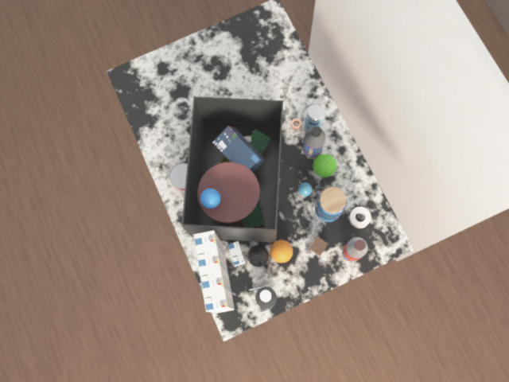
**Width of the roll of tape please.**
I'd estimate 0.06 meters.

